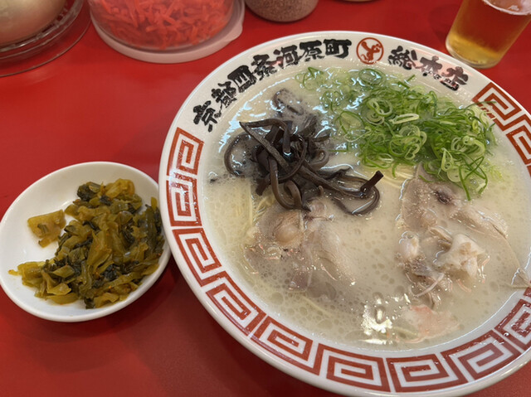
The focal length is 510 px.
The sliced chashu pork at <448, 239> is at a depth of 0.261 metres.
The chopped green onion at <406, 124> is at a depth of 0.292 metres.
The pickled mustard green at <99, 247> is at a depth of 0.247 metres.
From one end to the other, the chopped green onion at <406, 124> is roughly 0.123 metres.
